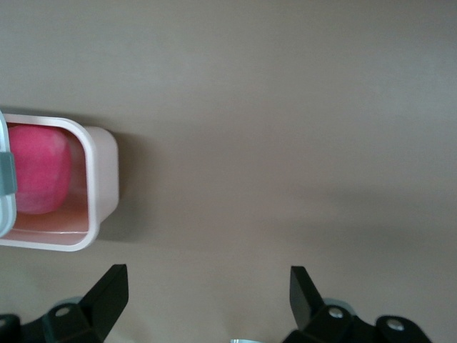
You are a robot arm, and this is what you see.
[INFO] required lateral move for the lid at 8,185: left
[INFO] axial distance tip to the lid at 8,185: 27 centimeters
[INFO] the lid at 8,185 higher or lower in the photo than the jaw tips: higher
